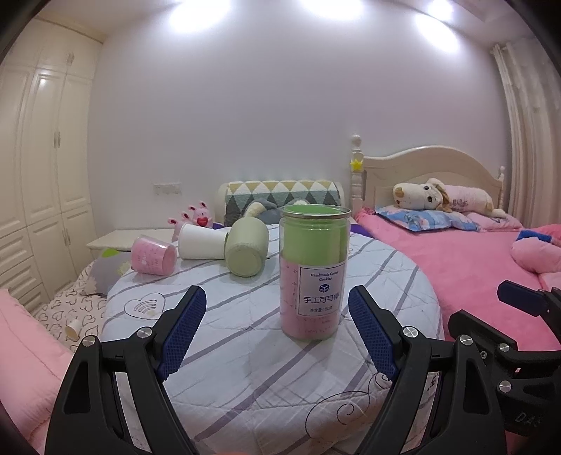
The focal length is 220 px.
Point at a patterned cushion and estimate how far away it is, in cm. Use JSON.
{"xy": [281, 196], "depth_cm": 119.1}
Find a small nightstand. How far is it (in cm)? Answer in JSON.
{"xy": [119, 238], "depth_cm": 128.3}
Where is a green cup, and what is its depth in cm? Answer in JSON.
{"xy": [246, 251], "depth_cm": 32.4}
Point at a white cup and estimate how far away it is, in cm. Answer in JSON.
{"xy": [202, 242], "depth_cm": 37.4}
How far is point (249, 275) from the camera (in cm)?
33.5
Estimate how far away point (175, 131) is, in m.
1.262
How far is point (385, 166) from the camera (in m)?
1.222
